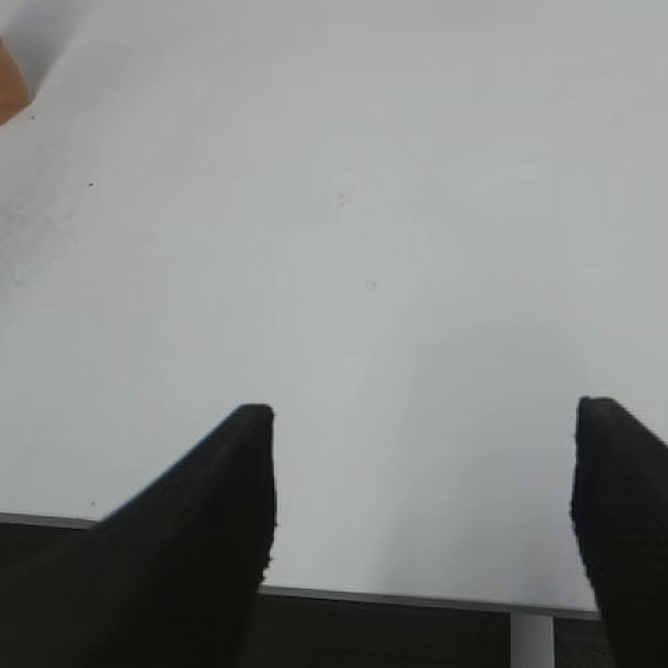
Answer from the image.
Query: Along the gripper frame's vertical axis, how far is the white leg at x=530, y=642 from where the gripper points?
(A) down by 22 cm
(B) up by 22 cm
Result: (A) down by 22 cm
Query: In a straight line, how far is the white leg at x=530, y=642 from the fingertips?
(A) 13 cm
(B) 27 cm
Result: (B) 27 cm
